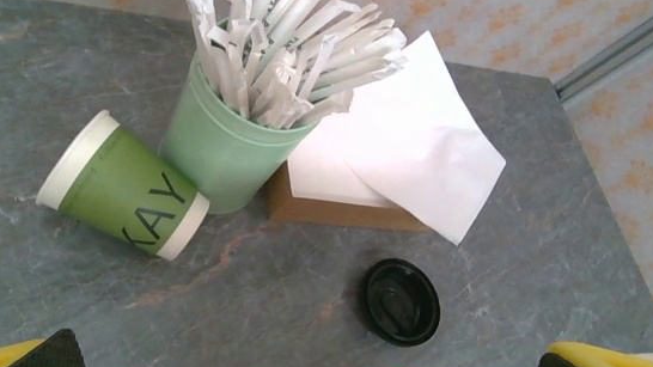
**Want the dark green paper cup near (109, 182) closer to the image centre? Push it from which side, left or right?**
left

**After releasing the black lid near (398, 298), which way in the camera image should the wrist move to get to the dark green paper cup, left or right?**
left

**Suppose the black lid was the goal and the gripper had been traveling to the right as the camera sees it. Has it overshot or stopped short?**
stopped short

